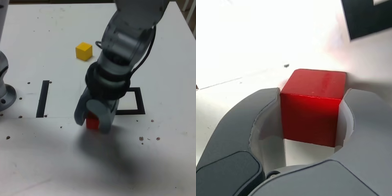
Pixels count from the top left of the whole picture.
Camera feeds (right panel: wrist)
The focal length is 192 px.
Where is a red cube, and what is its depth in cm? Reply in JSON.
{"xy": [313, 107], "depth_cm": 11.6}
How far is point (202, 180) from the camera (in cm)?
6.7
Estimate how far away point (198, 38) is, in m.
0.17
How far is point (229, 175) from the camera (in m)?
0.07
